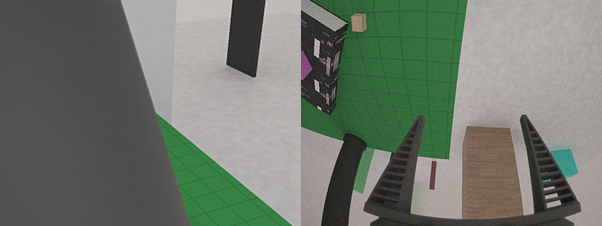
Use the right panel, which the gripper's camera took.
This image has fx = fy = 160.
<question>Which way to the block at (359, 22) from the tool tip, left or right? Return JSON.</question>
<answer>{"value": "left"}</answer>
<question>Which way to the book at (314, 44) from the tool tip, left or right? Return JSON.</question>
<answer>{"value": "left"}</answer>
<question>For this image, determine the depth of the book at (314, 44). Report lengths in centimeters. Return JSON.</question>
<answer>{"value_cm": 15.2}</answer>
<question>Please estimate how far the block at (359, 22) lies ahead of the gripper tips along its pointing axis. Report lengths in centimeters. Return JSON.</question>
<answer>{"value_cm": 11.5}</answer>
